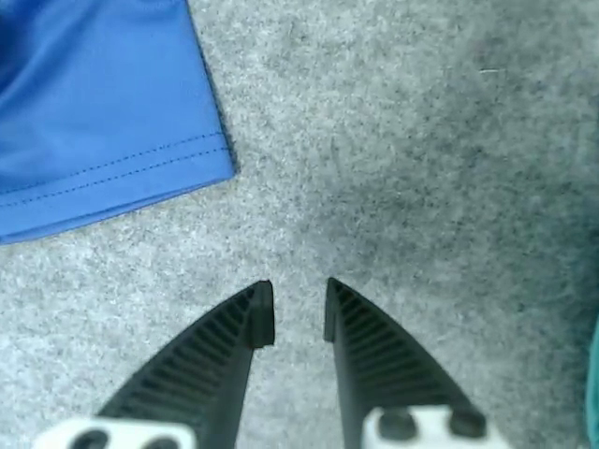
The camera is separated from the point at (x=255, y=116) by 0.157 m.
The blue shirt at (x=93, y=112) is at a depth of 0.157 m.
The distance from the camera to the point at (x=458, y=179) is 0.156 m.
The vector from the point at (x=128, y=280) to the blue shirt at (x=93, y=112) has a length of 0.066 m.
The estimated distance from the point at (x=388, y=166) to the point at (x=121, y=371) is 0.137 m.
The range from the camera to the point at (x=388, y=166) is 0.156 m.
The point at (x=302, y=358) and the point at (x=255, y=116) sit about 0.097 m from each other.
